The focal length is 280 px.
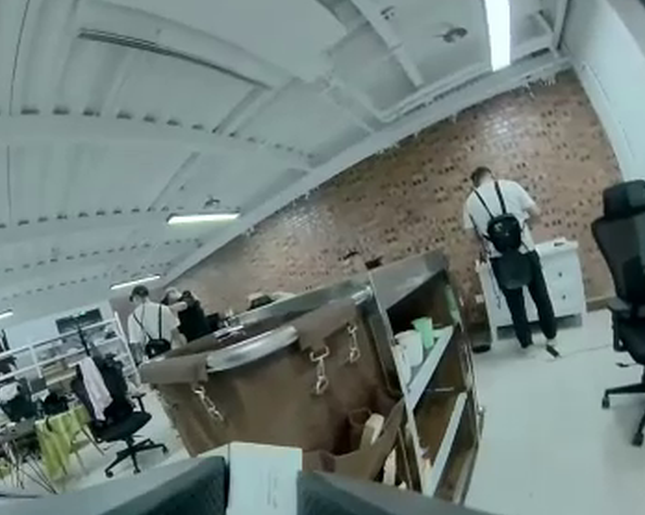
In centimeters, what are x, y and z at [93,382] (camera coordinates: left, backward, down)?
(221.6, -194.1, 113.4)

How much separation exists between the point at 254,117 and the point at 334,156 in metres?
1.464

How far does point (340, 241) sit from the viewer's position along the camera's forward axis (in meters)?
4.066

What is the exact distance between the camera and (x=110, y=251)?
382.0 cm

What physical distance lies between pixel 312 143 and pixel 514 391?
11.512ft

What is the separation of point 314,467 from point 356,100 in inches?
122.96

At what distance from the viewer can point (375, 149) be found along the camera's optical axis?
3640 mm

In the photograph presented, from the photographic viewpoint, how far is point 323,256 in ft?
13.857

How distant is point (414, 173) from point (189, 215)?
283.5 centimetres

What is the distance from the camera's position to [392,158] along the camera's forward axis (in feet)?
11.751

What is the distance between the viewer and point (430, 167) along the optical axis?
3331 millimetres

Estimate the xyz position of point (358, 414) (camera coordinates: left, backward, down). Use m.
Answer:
(-0.066, -0.397, 0.241)

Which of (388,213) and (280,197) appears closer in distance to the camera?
(388,213)

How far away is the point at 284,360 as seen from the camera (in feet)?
1.058

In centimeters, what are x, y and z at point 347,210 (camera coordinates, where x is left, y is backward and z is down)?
(-34.5, -396.2, -64.8)

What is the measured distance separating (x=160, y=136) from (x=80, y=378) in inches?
97.10

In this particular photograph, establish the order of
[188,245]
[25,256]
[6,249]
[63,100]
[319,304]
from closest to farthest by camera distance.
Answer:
[319,304] → [63,100] → [6,249] → [25,256] → [188,245]

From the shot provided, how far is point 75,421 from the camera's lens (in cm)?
173.2

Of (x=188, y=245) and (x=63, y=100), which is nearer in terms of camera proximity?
(x=63, y=100)

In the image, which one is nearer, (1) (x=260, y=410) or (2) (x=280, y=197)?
(1) (x=260, y=410)

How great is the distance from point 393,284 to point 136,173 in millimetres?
3161

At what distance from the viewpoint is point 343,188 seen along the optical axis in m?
3.982

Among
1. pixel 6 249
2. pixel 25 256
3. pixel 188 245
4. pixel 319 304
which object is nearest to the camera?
pixel 319 304
